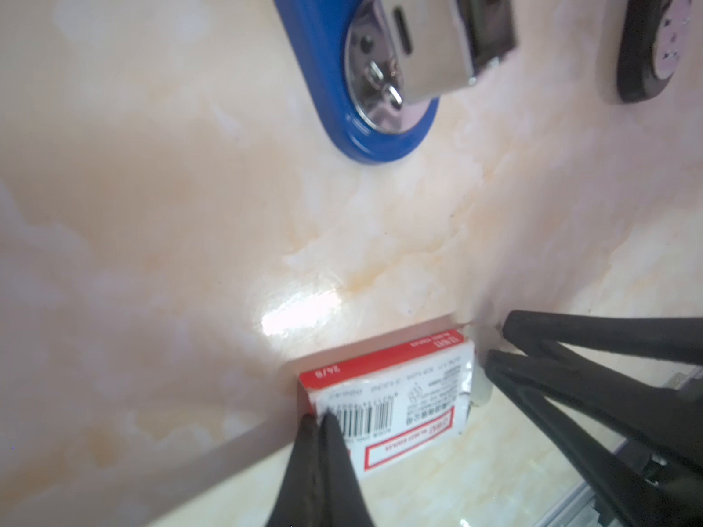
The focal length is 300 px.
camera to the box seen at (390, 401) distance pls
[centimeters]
Approximately 10.0 centimeters
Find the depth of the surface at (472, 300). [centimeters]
Approximately 13.0 centimeters
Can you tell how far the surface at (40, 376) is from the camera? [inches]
Approximately 2.2 inches
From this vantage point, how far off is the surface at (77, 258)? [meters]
Approximately 0.055 meters
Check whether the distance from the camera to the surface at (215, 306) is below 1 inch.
Nope
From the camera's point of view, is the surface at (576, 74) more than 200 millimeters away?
Nope
